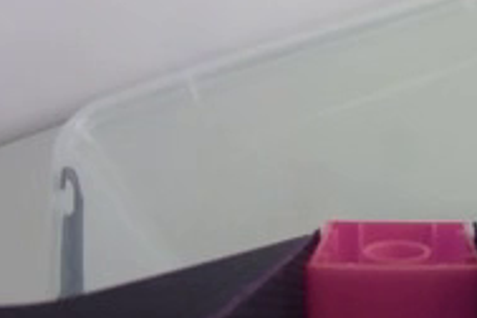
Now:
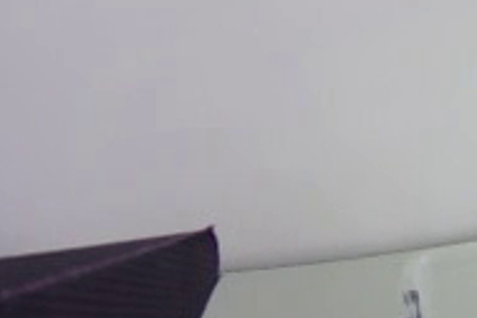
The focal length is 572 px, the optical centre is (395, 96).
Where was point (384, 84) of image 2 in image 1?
out of view
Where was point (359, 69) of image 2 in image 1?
out of view
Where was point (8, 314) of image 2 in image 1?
on the gripper
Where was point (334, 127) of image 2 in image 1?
out of view
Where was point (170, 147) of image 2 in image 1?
out of view
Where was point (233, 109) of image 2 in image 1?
out of view
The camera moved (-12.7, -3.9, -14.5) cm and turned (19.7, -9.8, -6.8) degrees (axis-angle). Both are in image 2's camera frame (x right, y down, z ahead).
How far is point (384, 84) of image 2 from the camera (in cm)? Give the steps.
Same point in image 1: out of view, so can't triangulate
Depth by eye ≈ 62.9 cm
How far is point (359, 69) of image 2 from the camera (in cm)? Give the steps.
Same point in image 1: out of view, so can't triangulate
Depth by eye ≈ 61.8 cm
